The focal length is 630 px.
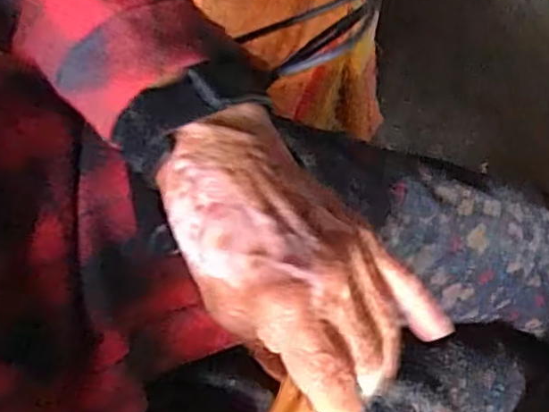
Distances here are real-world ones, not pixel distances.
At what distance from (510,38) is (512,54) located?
1.18 inches

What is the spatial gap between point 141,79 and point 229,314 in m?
0.105

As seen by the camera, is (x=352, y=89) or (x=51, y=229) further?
(x=352, y=89)

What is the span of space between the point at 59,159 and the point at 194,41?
4.25 inches

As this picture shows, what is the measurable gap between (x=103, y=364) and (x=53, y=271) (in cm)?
5.2

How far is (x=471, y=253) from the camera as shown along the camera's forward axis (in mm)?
396

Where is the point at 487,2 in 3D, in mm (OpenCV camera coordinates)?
(340, -329, 945)

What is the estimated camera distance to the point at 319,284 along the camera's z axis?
25.1 cm

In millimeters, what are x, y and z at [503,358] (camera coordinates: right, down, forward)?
(158, 107, 423)

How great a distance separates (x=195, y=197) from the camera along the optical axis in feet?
0.903

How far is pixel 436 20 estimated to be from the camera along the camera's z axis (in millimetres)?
924

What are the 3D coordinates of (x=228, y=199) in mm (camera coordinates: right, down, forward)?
(-16, -3, 271)

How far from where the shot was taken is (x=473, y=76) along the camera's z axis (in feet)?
2.961

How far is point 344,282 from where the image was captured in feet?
0.850

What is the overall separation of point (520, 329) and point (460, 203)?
12.9 centimetres

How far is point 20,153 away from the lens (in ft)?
1.178

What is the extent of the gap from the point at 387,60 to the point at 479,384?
623 millimetres

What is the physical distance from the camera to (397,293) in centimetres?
29.5

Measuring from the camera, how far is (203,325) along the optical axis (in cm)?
39.5
